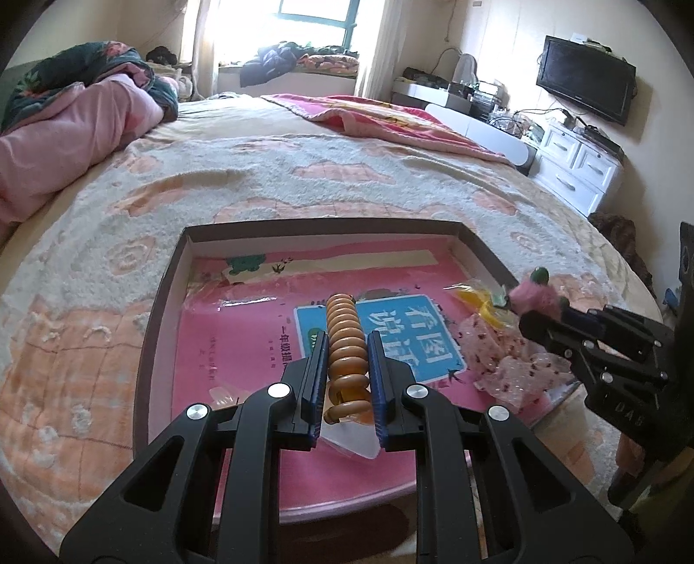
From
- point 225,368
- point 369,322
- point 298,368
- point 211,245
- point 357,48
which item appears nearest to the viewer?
point 298,368

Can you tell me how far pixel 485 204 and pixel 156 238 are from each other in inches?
21.68

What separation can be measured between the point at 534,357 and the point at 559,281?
0.234 m

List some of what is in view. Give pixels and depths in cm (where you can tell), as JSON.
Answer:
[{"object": "orange spiral hair tie", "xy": [344, 329]}, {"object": "shallow brown box", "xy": [160, 295], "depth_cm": 15.3}, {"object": "pink dotted scrunchie", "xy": [498, 352], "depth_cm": 17.1}]

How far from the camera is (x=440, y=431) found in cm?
6.0

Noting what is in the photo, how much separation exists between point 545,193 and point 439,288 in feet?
2.744

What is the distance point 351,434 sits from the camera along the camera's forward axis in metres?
0.136

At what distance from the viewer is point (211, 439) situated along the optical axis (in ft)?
0.197

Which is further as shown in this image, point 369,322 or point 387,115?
point 387,115

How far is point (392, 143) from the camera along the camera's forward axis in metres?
0.626

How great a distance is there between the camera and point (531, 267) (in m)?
0.328

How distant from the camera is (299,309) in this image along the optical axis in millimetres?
209

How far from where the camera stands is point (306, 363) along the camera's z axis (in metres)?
0.097

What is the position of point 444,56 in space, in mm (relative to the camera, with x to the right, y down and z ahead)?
(1087, -2448, 2058)

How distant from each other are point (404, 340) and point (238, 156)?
449 millimetres

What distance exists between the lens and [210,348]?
169 millimetres

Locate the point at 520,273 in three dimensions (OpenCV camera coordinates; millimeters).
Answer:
(239, -5, 312)

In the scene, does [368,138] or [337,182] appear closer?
[337,182]
